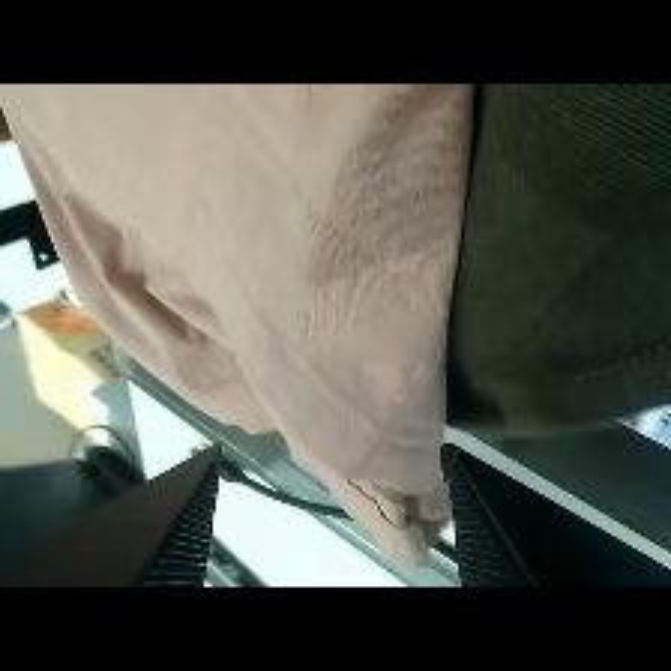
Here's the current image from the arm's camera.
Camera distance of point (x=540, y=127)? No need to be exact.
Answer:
It's 13 cm away.
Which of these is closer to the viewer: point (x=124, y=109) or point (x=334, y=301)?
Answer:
It looks like point (x=334, y=301) is nearer.
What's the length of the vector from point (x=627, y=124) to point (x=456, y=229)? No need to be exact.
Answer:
approx 4 cm
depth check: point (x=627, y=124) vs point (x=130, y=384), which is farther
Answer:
Point (x=130, y=384), it's more distant.
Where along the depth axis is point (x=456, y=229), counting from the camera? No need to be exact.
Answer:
Close to 16 cm.
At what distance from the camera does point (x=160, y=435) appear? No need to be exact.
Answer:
The camera is 41 cm from point (x=160, y=435).
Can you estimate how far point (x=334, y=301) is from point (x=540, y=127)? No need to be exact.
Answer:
Just about 6 cm.
